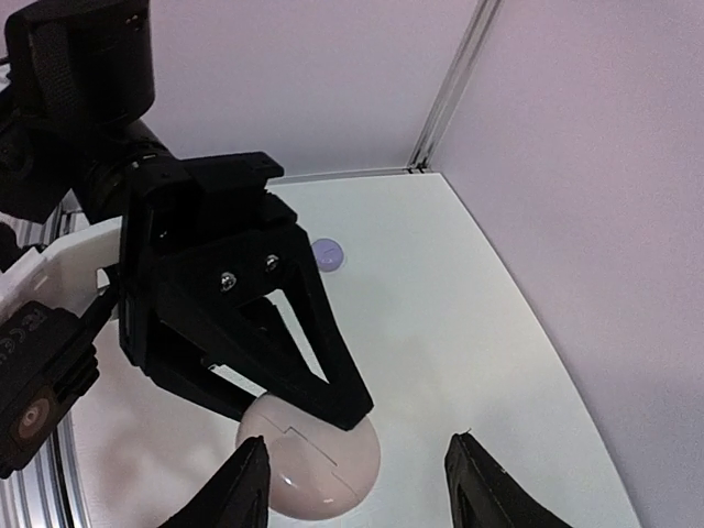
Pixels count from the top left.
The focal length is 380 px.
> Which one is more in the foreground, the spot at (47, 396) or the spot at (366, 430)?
spot at (47, 396)
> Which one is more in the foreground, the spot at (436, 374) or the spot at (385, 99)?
spot at (436, 374)
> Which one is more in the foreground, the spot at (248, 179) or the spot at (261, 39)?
spot at (248, 179)
